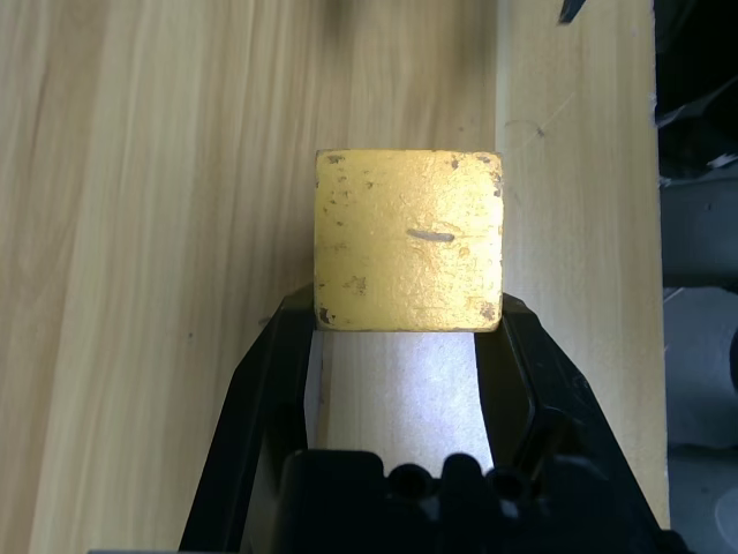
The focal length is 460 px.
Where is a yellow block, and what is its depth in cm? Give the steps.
Location: (408, 219)
Edge pixels: (315, 240), (501, 240)
Apparent size = 501 - 315 = 186 px
Real size ≈ 4.1 cm
Depth = focal length × real size / apparent size = 460 × 4.1 / 186 = 10.1 cm
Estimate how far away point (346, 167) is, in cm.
10.1
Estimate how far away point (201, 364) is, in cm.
22.4
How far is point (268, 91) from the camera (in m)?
0.245
